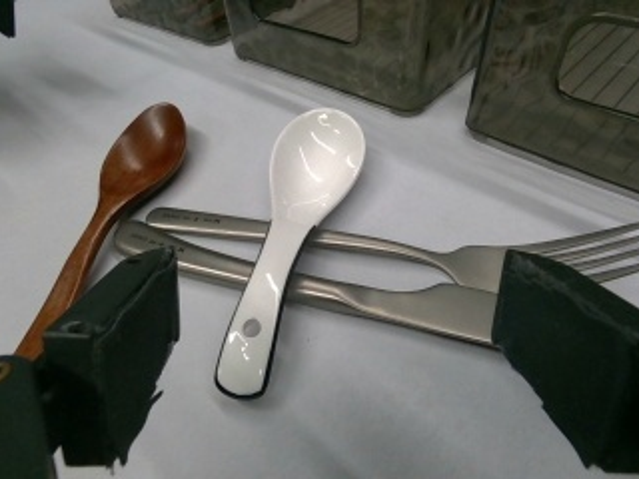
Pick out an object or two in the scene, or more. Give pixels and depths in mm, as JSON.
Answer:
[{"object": "white spoon", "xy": [310, 166], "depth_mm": 189}, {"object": "knife", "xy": [390, 300], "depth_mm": 152}, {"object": "fork", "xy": [488, 262], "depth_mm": 162}]

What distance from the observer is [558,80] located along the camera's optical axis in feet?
0.566

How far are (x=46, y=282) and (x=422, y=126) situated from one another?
190 millimetres

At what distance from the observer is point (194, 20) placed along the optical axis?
0.314 metres

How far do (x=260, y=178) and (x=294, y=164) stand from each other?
2.4 centimetres

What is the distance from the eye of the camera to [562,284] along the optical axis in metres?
0.079

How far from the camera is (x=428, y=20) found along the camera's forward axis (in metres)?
0.200

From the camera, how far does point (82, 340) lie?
58 mm

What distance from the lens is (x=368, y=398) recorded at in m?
0.132

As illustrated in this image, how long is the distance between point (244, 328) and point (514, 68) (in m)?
0.148

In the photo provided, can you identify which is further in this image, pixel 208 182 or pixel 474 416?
pixel 208 182

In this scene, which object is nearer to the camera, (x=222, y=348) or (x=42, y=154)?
(x=222, y=348)

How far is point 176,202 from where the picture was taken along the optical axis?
0.203 metres

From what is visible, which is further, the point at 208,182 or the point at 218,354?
the point at 208,182

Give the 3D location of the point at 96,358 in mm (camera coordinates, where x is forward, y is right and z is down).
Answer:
(59, -31, 17)

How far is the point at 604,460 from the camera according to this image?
0.225ft

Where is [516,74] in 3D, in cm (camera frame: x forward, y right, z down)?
(18.2, 8.0, -6.7)

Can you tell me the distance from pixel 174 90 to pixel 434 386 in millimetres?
243
